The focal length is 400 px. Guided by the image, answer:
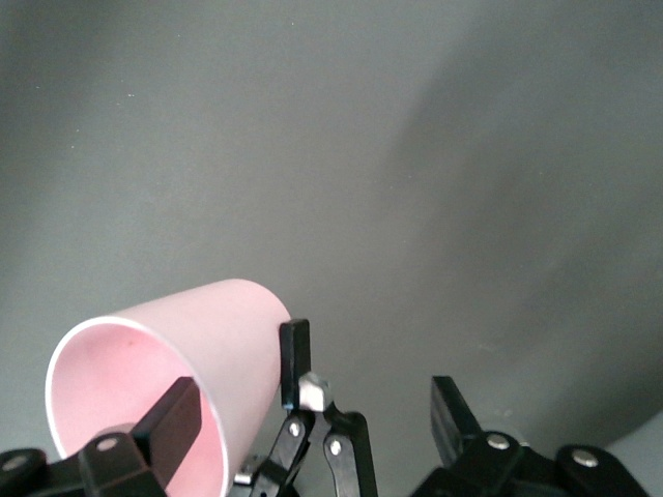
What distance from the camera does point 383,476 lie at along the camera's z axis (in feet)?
2.383

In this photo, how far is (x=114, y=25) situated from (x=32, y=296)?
390 mm

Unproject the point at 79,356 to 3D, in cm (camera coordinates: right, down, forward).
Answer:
(-11.9, 5.0, 18.6)

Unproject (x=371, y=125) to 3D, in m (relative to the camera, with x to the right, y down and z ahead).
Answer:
(0.045, -0.150, 0.485)

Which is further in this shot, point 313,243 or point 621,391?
point 621,391

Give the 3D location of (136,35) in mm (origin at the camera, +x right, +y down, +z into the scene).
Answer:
(-220, -239, 442)

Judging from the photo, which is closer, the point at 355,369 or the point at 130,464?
the point at 130,464

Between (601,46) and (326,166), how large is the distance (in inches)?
13.51

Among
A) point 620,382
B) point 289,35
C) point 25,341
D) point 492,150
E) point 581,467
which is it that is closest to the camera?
point 581,467

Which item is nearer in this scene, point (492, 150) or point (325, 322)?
point (492, 150)

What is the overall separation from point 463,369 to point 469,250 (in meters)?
0.206

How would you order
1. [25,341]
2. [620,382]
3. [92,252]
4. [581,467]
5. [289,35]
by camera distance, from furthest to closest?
[620,382]
[25,341]
[92,252]
[289,35]
[581,467]

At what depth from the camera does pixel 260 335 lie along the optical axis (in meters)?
0.188

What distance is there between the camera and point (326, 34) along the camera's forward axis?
0.445m

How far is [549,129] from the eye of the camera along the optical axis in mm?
489

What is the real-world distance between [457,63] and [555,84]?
12.2 centimetres

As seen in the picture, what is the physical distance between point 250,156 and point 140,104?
0.459 feet

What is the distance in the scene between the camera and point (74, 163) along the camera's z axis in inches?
19.49

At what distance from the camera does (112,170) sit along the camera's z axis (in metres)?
0.500

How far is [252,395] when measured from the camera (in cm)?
17.0

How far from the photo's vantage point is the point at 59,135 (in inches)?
18.98

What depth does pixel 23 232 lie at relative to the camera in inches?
20.86

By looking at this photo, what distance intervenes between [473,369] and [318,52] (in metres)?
0.510
